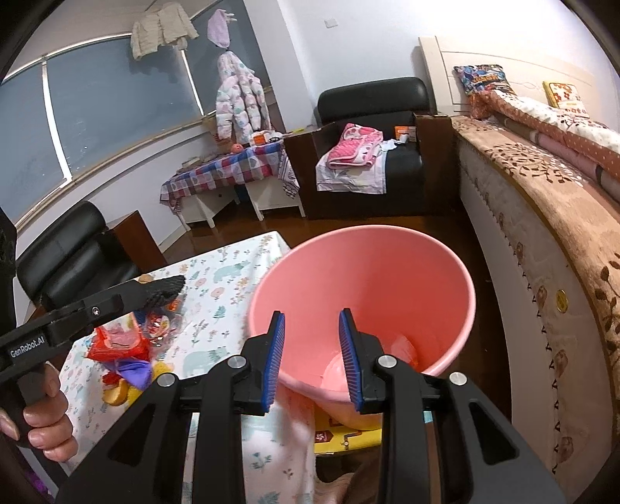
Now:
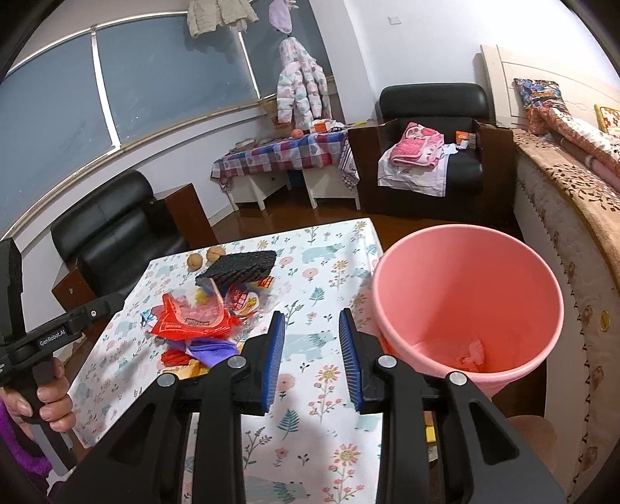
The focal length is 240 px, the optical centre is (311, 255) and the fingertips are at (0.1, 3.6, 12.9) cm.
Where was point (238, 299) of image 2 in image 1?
[155, 322]
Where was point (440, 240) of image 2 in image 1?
[340, 244]
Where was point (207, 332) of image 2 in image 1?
[125, 353]
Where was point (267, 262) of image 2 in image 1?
[173, 287]
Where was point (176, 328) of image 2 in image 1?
[103, 352]
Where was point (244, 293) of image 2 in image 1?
[159, 317]
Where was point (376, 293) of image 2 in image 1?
[253, 309]
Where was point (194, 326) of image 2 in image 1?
[117, 349]
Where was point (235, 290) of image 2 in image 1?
[152, 315]
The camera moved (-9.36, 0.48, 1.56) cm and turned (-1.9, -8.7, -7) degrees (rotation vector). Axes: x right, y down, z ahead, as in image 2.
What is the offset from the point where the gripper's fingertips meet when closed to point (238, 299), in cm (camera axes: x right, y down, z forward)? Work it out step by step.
Same point in image 1: (155, 322)
Lens distortion: too large to triangulate
Depth ≈ 29.7 cm
Right of the camera ≈ -9.4 cm
Down from the camera ≈ 5.6 cm
Offset = (right, down, depth) - fingertips = (-9.4, 5.6, 29.7) - (0.1, 3.6, 12.9) = (-9.5, 2.0, 16.8) cm
Would the fingertips close on that exact spot? no
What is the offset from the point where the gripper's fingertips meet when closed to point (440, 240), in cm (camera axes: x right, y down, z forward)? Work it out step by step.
Same point in image 1: (340, 244)
Lens distortion: too large to triangulate
Depth ≈ 29.3 cm
Right of the camera ≈ 17.7 cm
Down from the camera ≈ -2.1 cm
Offset = (right, down, depth) - fingertips = (17.7, -2.1, 29.3) - (0.1, 3.6, 12.9) = (17.6, -5.7, 16.4) cm
Would the fingertips close on that exact spot? no
